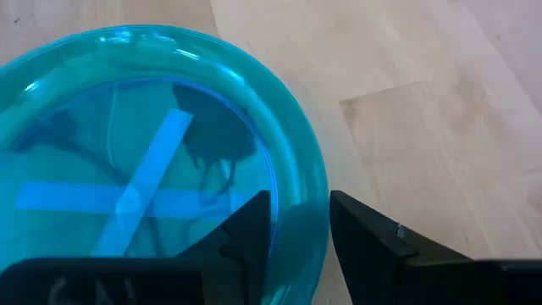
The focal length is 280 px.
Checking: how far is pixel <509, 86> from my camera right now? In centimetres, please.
13.5 cm
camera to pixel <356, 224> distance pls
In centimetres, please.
7.9 cm
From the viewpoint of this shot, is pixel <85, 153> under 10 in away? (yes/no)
Yes
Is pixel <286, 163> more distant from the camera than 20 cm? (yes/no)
No
